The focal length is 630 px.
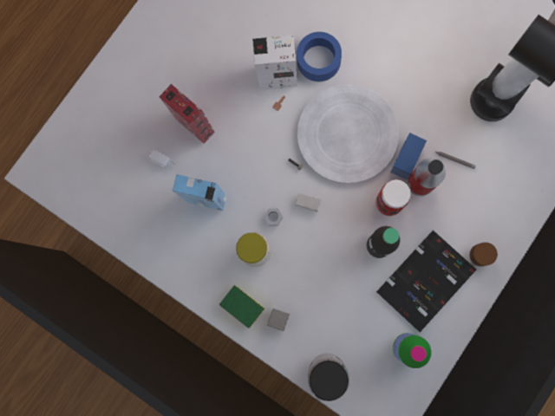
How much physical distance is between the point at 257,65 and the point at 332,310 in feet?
1.901

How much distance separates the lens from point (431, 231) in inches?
57.23

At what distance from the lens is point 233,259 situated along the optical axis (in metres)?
1.479

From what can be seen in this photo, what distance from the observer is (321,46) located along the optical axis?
1542mm

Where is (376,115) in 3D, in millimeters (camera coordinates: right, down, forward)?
(238, -221, 1501)

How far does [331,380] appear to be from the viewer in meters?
1.287

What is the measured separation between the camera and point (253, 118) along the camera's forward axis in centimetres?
152.5

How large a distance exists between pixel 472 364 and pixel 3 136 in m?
1.718

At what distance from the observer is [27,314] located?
51.87 inches

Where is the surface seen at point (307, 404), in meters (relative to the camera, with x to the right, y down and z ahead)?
(0.097, 0.638, 2.042)

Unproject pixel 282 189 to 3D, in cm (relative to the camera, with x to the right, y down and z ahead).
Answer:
(1.1, -4.4, 149.6)

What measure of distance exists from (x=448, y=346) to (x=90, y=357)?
2.565 ft

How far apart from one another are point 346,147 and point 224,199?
316mm

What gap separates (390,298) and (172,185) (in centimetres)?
58.0

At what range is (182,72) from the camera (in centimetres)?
155.2

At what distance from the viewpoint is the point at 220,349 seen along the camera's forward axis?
2.083 metres

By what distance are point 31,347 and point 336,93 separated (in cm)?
135.7

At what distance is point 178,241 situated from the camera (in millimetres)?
1492
